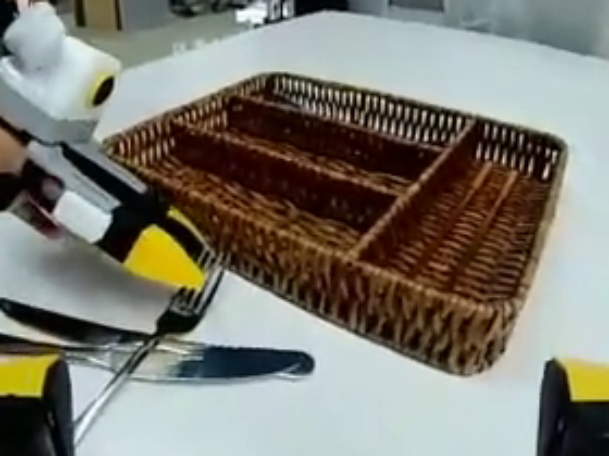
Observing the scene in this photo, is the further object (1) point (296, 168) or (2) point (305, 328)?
(1) point (296, 168)

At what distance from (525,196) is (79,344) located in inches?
14.59

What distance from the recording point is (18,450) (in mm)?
68

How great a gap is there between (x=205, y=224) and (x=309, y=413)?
150 mm

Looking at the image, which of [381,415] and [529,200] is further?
[529,200]

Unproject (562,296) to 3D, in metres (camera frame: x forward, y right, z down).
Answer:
(0.291, 0.183, 0.055)

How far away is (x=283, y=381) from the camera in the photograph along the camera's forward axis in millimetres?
243

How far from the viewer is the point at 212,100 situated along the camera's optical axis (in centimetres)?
46.6

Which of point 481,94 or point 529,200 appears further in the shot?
point 481,94

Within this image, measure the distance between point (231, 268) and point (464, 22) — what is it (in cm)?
109.5

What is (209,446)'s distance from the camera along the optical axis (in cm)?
20.4

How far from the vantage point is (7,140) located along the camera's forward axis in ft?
0.785

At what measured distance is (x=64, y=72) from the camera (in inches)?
9.15

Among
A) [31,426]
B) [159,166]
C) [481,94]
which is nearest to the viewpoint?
[31,426]

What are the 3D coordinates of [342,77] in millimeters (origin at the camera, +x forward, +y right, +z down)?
(662, 58, -226)

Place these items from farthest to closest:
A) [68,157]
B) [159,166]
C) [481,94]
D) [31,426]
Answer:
[481,94]
[159,166]
[68,157]
[31,426]

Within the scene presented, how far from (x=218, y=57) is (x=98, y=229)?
59.5cm

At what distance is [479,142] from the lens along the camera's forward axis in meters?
0.422

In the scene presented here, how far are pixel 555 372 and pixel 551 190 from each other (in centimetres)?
24.4

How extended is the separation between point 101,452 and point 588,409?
0.677ft

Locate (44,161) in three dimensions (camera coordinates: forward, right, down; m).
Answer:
(0.240, -0.155, -0.035)

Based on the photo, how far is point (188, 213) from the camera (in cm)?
31.9

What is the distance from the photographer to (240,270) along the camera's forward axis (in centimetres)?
31.2
